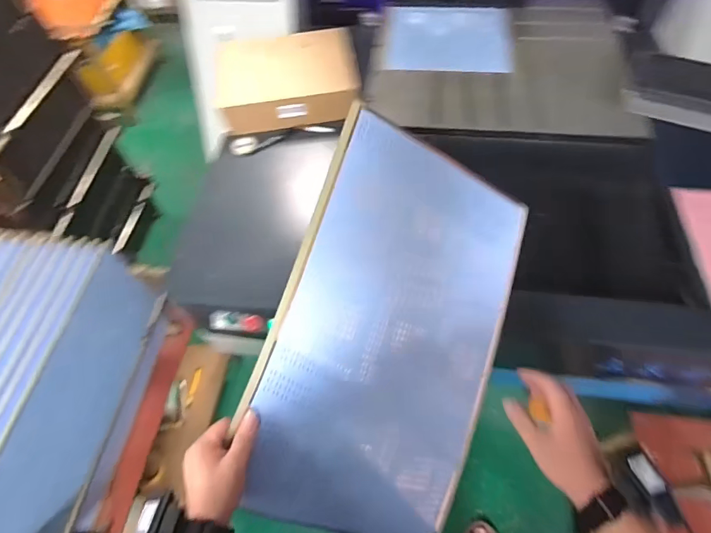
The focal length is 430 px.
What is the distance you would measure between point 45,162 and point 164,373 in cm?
78.5

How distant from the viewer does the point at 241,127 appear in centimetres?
99.5

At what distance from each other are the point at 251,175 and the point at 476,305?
2.151 feet

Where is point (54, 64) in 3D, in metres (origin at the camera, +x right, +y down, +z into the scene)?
(-0.931, -0.629, 1.283)

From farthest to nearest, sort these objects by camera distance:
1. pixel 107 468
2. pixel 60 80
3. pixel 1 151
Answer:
pixel 60 80, pixel 1 151, pixel 107 468

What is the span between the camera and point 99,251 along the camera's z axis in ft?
2.74

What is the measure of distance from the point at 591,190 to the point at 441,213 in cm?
42.3

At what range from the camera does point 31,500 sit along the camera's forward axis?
28.00 inches

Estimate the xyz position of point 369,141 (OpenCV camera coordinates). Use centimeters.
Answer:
(1.7, -15.7, 52.6)

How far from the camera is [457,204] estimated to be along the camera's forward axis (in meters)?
0.59

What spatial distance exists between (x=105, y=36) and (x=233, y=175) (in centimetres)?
181.1

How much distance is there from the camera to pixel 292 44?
0.98 m

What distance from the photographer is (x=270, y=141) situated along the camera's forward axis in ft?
3.38

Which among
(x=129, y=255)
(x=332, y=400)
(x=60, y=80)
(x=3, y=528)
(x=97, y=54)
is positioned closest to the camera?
(x=332, y=400)

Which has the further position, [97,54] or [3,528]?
[97,54]

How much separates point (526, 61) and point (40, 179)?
4.756 ft

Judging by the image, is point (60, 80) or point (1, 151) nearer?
point (1, 151)

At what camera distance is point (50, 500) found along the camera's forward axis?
0.75 meters

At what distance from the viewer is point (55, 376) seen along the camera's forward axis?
744 millimetres

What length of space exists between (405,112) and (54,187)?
1.14 meters

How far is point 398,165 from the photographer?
0.55 m

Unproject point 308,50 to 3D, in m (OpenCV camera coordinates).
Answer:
(-0.109, -0.508, 0.980)

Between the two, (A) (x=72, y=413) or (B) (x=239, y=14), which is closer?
(A) (x=72, y=413)
